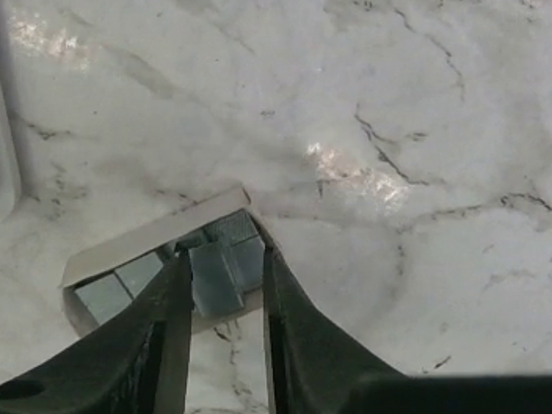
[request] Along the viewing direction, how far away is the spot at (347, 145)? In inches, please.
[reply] 6.3in
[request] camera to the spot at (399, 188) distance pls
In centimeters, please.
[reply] 16.8cm
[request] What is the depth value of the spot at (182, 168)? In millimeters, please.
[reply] 160mm
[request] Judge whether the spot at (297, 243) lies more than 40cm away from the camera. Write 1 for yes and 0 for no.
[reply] 0
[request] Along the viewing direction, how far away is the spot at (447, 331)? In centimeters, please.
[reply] 19.2cm
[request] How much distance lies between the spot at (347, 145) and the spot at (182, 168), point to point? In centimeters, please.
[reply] 4.3cm
